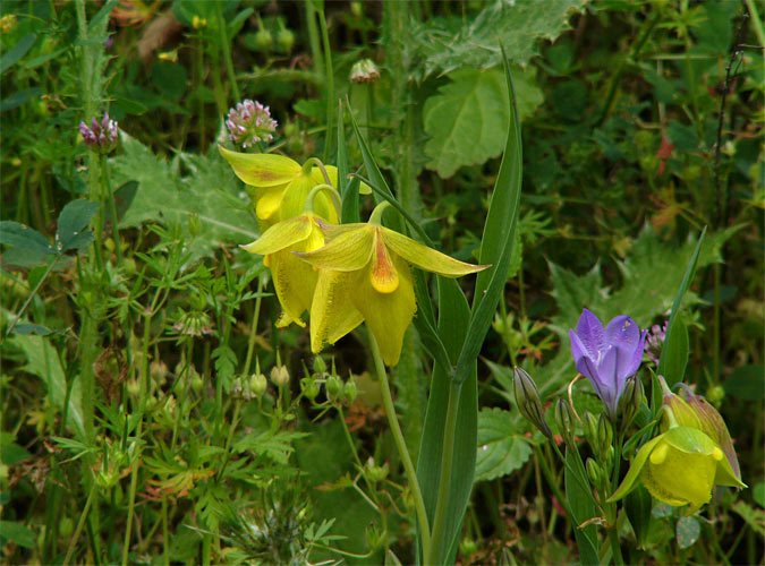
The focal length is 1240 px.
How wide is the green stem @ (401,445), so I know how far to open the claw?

0.2 cm.

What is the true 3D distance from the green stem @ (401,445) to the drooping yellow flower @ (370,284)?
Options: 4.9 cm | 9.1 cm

4.9 cm

